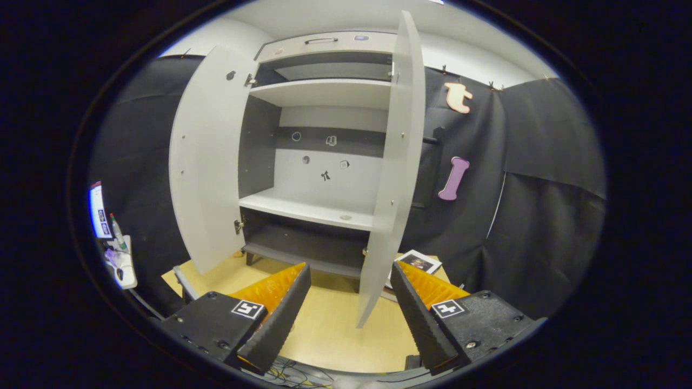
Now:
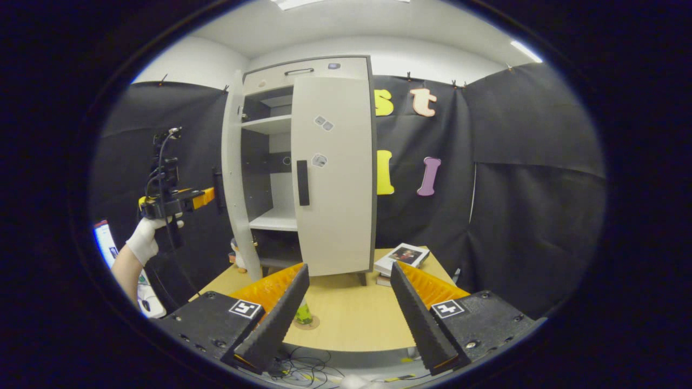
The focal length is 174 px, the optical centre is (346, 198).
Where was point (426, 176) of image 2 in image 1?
[451, 178]
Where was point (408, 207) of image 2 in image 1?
[426, 210]
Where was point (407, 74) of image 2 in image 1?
[443, 67]
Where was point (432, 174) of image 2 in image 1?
[458, 177]
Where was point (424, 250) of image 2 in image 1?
[435, 262]
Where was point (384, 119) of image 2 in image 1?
hidden
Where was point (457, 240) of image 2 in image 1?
[469, 254]
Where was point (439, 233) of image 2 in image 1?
[452, 243]
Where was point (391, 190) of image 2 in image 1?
hidden
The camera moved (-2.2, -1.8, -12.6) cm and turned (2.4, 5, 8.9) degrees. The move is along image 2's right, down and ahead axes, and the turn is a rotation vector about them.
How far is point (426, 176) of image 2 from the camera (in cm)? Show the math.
In image 1: (451, 178)
Lens distortion: too large to triangulate
Depth by eye ≈ 104.2 cm
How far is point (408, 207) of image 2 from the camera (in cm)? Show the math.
In image 1: (426, 210)
Lens distortion: small
With the camera's turn undone = (426, 210) rotated by (-2.4, -5, -8.9) degrees = (410, 206)
Shift in x = 410 - 408 = 2 px, too small to triangulate
Depth by eye ≈ 110.0 cm
